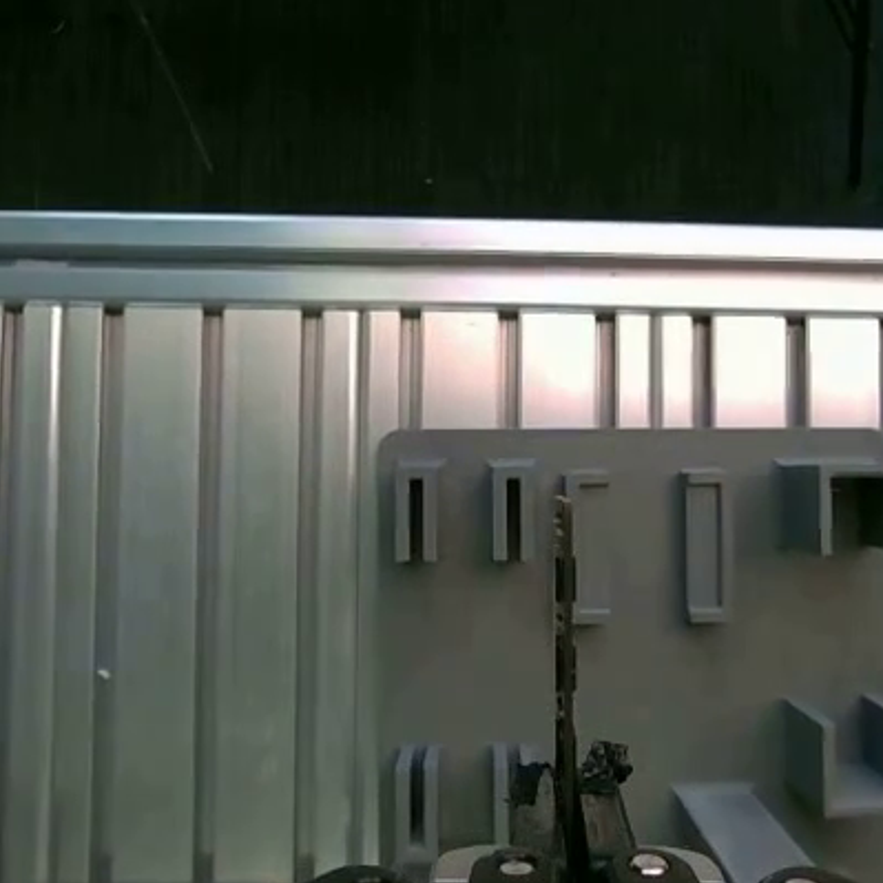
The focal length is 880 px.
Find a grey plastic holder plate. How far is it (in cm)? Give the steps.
Pixel: (713, 622)
Opposite edges: (633, 816), (648, 433)
Size in pixels = √((648 - 633)² + (816 - 433)²) = 383 px
Physical size ≈ 15.1 cm
Distance from the camera = focal length × physical size / size in pixels = 880 × 15.1 / 383 = 34.7 cm
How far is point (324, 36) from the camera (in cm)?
115.6
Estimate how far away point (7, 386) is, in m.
0.35
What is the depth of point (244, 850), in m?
0.34
